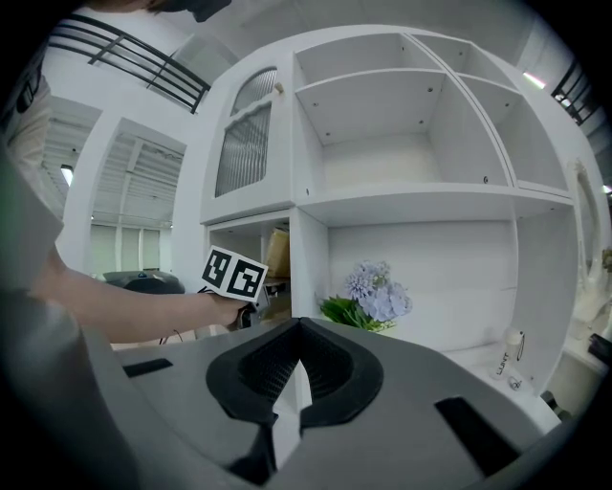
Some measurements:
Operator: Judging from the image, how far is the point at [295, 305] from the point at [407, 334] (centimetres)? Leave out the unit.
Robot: 37.7
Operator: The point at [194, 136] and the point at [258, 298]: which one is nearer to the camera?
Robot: point at [258, 298]
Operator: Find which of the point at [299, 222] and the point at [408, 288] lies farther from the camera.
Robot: point at [408, 288]
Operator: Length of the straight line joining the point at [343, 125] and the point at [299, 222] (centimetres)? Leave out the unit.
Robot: 38.2
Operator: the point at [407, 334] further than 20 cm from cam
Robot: yes
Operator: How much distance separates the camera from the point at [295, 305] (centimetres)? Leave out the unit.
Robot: 24.2
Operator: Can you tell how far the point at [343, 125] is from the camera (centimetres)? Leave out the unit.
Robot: 37.3
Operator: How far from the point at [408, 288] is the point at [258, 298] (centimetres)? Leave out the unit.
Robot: 39.3
